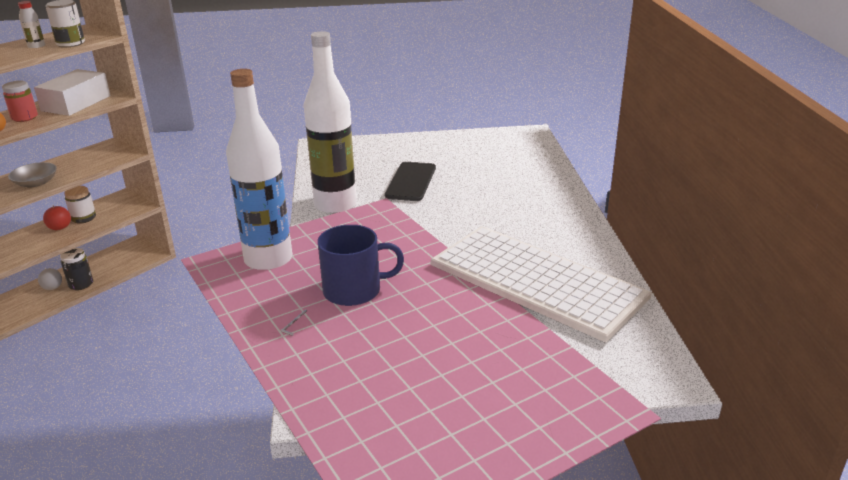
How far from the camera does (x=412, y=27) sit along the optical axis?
15.783ft

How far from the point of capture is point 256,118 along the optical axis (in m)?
1.080

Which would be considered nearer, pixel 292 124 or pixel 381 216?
pixel 381 216

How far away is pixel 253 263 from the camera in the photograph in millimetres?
1175

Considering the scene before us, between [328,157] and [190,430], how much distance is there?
0.922 m

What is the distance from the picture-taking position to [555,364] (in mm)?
975

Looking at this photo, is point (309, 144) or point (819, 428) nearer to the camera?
point (819, 428)

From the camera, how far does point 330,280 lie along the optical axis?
3.537 feet

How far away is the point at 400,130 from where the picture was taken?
133.95 inches

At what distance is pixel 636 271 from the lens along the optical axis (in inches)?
45.56

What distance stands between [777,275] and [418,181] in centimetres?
62.6

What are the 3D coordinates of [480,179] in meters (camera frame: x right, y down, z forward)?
(0.106, -0.113, 1.432)

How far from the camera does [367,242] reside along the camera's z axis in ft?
3.681

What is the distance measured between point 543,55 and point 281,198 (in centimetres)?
340.2

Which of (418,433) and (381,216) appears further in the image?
(381,216)

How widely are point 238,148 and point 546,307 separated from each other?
486 mm

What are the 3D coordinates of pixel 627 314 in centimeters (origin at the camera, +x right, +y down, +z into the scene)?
(27.7, 10.1, 104.0)

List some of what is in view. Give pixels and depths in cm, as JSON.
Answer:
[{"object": "bottle", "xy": [257, 181], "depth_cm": 110.0}]
